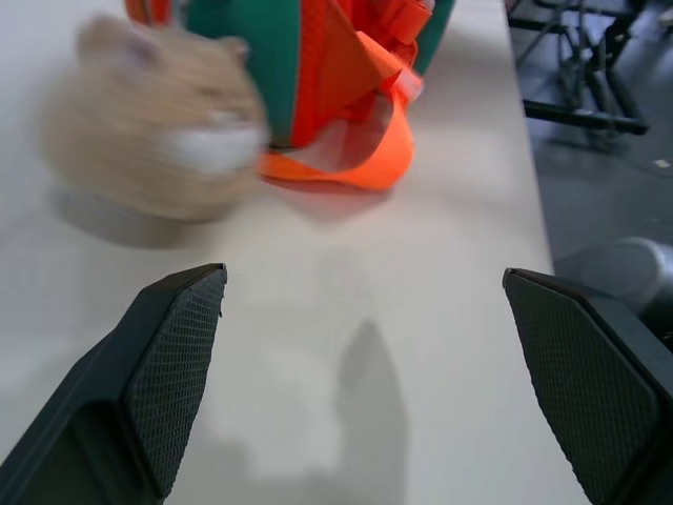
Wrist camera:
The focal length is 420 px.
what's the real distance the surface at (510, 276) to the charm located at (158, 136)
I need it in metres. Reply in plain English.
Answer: Straight line: 0.115 m.
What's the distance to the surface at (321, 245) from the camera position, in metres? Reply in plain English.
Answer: Approximately 0.185 m.
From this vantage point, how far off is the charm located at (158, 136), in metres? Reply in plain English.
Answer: Around 0.135 m.
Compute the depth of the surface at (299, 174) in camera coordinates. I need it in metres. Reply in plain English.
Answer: The surface at (299, 174) sits about 0.203 m away.
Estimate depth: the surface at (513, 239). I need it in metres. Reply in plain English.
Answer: Roughly 0.195 m from the viewpoint.
